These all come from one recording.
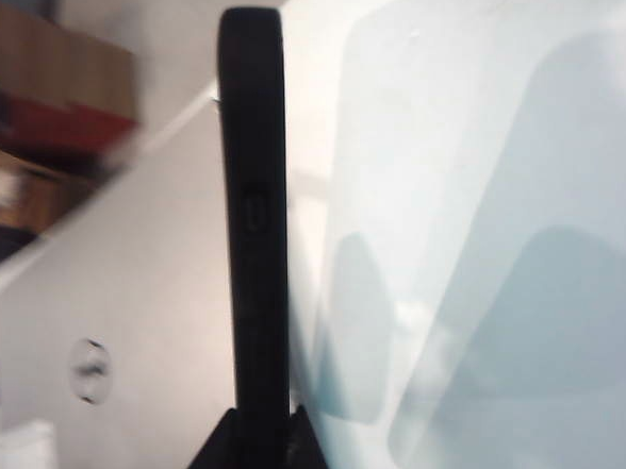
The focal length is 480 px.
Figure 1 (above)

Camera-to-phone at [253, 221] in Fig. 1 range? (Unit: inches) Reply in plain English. The phone at [253, 221] in Fig. 1 appears at a camera distance of 3.1 inches.
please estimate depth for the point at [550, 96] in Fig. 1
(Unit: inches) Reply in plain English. The camera depth at the point at [550, 96] in Fig. 1 is 6.9 inches.
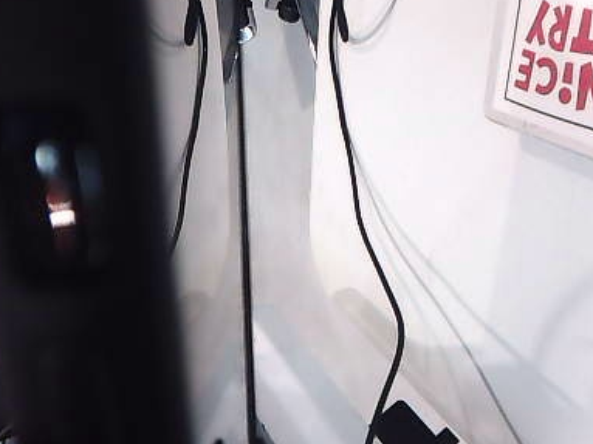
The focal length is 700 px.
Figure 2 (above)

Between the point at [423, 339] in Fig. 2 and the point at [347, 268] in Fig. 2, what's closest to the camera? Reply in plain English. Of the point at [423, 339] in Fig. 2 and the point at [347, 268] in Fig. 2, the lower depth value goes to the point at [423, 339] in Fig. 2.
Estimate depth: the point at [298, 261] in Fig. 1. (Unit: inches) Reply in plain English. The point at [298, 261] in Fig. 1 has a depth from the camera of 9.6 inches.
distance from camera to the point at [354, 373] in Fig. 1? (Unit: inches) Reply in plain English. The point at [354, 373] in Fig. 1 lies at roughly 8.6 inches from the camera.
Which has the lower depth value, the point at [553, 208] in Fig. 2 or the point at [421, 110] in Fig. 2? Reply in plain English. Comparing the point at [553, 208] in Fig. 2 with the point at [421, 110] in Fig. 2, the nearer to the camera is the point at [553, 208] in Fig. 2.
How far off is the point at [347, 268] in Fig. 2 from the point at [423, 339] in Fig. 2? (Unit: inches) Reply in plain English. The 3D distance between the point at [423, 339] in Fig. 2 and the point at [347, 268] in Fig. 2 comes to 3.7 inches.
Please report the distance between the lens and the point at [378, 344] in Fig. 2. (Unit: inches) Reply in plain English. From the look of it, the point at [378, 344] in Fig. 2 is 18.7 inches from the camera.
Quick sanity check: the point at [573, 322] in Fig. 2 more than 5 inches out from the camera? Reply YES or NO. YES
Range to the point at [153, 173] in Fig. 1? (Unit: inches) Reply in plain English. The image puts the point at [153, 173] in Fig. 1 at a depth of 11.7 inches.
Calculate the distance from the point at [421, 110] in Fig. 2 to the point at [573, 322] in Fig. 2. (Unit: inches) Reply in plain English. The 3D distance between the point at [421, 110] in Fig. 2 and the point at [573, 322] in Fig. 2 comes to 5.6 inches.
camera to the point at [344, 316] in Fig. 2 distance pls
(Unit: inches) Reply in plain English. Seen from the camera, the point at [344, 316] in Fig. 2 lies at a depth of 20.3 inches.
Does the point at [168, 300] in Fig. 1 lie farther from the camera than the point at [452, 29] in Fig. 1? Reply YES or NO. YES
